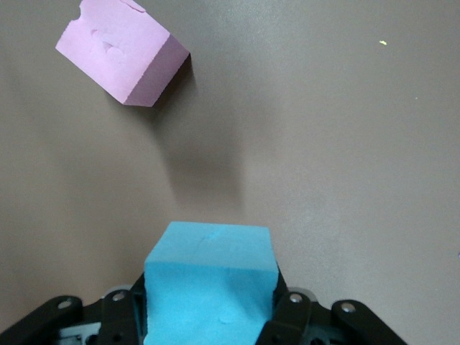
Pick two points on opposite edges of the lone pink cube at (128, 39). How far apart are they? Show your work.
Physical size ≈ 6.0 cm
Endpoints: (94, 80), (149, 15)
Size in the image = √((149 - 94)² + (80 - 15)²) = 85 px
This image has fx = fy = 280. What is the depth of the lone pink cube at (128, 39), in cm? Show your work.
Distance = focal length · physical size / size in the image = 280 · 6.0 / 85 = 19.8 cm
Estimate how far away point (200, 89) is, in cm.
24.9
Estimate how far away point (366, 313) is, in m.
0.104
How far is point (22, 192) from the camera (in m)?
0.287
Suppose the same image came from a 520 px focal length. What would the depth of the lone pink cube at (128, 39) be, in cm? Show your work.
Distance = focal length · physical size / size in the image = 520 · 6.0 / 85 = 36.7 cm
